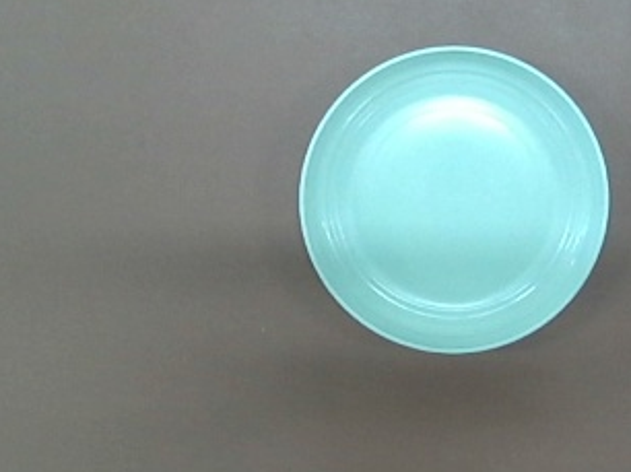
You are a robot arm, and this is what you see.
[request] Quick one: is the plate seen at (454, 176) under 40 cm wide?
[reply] Yes.
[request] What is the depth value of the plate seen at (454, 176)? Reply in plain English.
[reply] In this image, the depth of the plate seen at (454, 176) is roughly 20.8 in.
